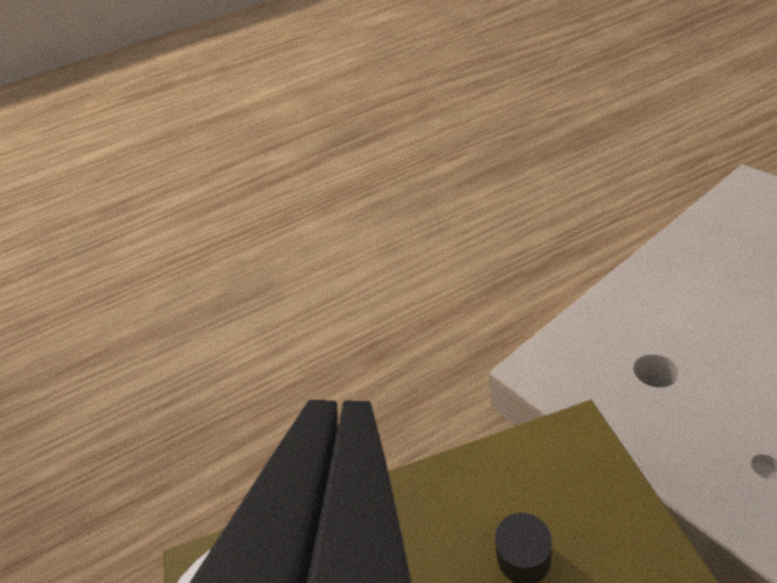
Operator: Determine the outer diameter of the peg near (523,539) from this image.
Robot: 1 cm
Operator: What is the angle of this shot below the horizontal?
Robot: 43°
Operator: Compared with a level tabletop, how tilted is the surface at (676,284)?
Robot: 0°
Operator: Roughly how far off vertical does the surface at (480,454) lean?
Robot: 90°
